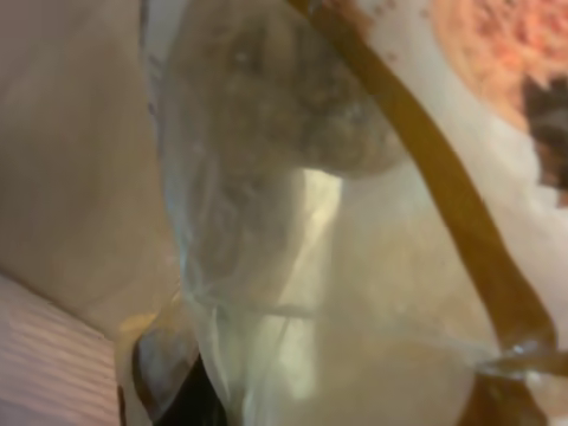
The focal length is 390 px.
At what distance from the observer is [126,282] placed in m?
0.30

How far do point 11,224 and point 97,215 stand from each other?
0.07 m

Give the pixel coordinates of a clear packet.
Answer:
(352, 237)

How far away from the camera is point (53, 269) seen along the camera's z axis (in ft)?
0.95

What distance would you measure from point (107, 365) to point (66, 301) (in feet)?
0.20

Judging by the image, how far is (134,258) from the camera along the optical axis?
0.28 m

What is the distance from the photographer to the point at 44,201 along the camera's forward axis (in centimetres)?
24.8

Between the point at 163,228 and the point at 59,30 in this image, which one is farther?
the point at 163,228

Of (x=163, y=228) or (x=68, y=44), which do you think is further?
(x=163, y=228)

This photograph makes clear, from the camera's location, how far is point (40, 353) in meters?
0.27

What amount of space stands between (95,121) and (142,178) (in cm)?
4.4

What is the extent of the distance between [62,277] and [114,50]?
19.5cm

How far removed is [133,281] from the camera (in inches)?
11.83

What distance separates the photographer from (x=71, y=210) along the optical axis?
0.25 meters

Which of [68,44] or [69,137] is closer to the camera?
[68,44]

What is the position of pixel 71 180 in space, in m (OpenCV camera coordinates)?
(-0.139, -0.021, 0.239)

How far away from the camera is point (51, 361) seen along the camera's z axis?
269 mm

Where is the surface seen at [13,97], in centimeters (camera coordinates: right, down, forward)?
(-15.3, -6.5, 20.3)
